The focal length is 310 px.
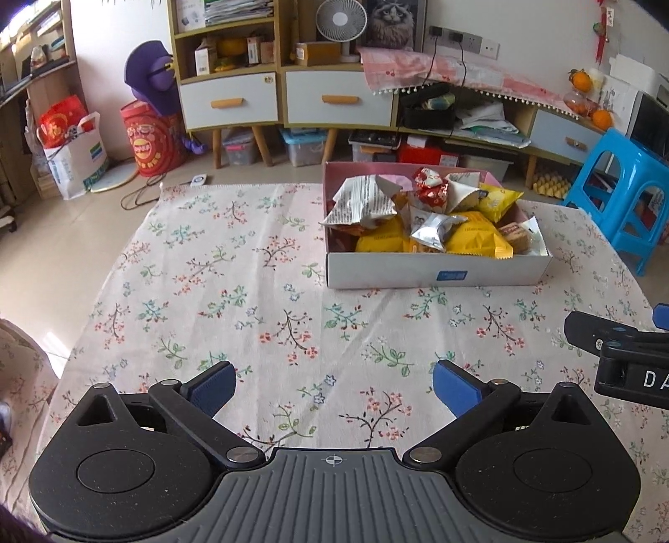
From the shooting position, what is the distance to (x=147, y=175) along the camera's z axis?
115.3cm

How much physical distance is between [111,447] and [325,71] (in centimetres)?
108.1

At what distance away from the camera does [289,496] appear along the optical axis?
4.8 centimetres

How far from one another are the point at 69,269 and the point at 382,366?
113.7 cm

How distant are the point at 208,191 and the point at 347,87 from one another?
0.714 meters

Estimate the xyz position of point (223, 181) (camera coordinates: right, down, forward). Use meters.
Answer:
(-0.426, -0.407, 1.088)

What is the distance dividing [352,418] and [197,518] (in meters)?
0.200

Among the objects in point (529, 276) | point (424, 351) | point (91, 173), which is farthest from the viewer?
point (91, 173)

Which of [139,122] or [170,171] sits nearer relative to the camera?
[139,122]

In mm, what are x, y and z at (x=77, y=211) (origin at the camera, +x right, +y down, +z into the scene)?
(-1197, -357, 1049)

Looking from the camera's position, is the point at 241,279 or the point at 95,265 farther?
the point at 95,265

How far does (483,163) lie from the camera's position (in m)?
1.077

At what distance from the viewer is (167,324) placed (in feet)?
0.920

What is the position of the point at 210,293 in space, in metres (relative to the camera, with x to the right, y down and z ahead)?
(-0.130, 0.005, 0.309)

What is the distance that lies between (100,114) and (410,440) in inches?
72.66

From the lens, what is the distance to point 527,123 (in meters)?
0.903

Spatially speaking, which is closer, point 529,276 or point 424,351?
point 424,351

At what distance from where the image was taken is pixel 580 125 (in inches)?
32.56

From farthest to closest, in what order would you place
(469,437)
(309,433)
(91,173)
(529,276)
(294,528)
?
(91,173), (529,276), (309,433), (469,437), (294,528)

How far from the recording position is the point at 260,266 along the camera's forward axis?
33.5 cm

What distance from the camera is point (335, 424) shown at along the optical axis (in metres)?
0.223

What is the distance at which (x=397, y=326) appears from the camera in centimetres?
28.3

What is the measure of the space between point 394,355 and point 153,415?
214 millimetres
